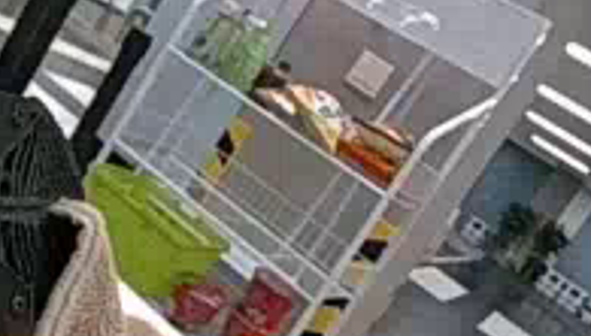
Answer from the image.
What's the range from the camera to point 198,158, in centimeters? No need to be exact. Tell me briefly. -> The distance from the camera to point 198,158 is 239 cm.
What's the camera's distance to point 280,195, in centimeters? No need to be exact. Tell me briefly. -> Measured from the camera, point 280,195 is 227 cm away.
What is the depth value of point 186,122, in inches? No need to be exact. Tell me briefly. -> The depth of point 186,122 is 91 in.
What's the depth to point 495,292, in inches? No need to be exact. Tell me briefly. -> The camera sees point 495,292 at a depth of 327 in.
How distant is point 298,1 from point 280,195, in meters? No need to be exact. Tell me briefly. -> Point 280,195 and point 298,1 sit about 0.69 m from each other.
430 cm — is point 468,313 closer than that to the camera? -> No.
